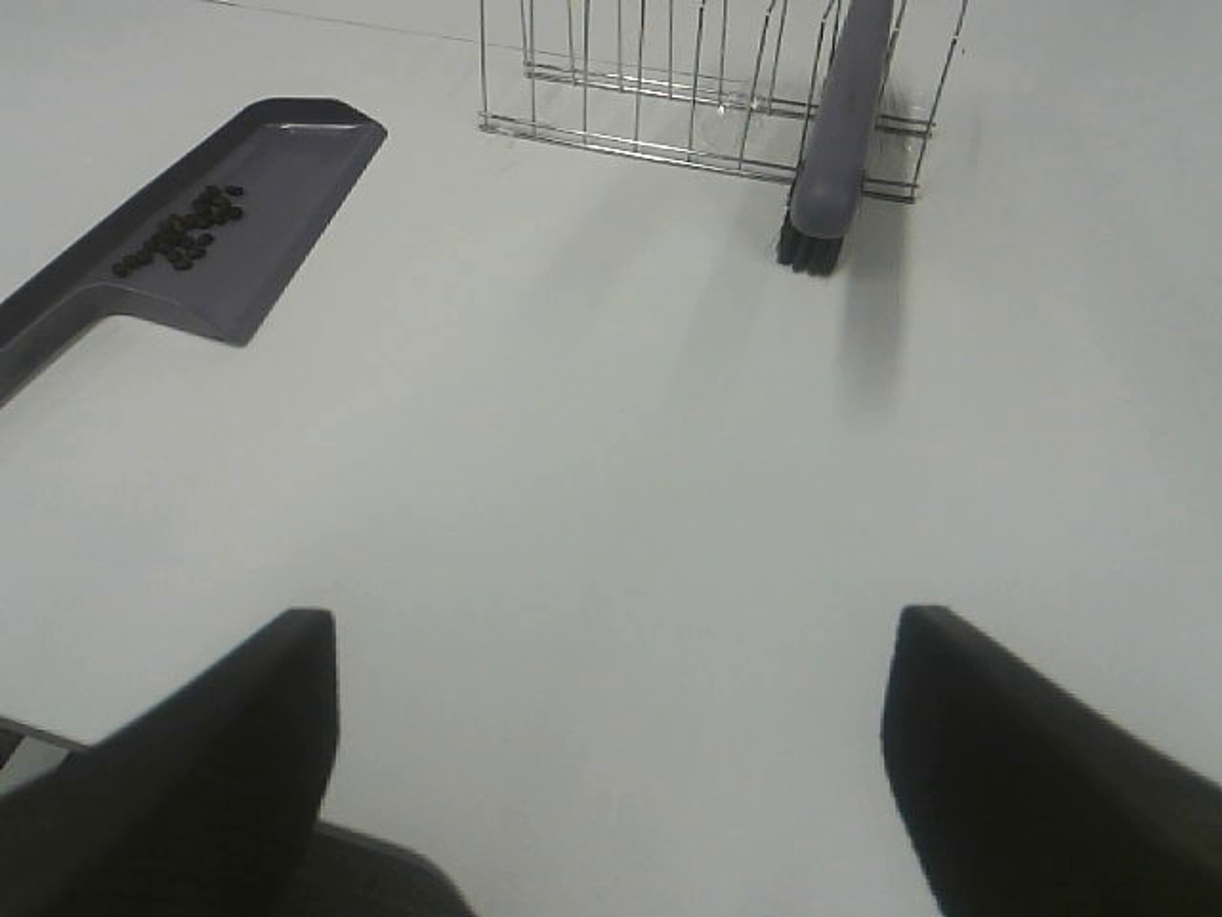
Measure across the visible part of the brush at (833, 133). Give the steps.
Actual span: about 3.1 cm
Edge pixels: (811, 128), (870, 143)
Span in pixels = sqrt((870 - 811)^2 + (143 - 128)^2) = 61 px
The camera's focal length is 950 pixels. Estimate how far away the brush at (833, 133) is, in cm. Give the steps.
Distance from the camera = focal length * actual span / span in pixels = 950 * 3.1 / 61 = 48.3 cm
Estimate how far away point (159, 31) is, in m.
0.735
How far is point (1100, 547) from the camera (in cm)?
43.6
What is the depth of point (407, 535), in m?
0.433
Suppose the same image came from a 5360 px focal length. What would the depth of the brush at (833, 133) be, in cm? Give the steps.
Distance from the camera = focal length * actual span / span in pixels = 5360 * 3.1 / 61 = 272.4 cm
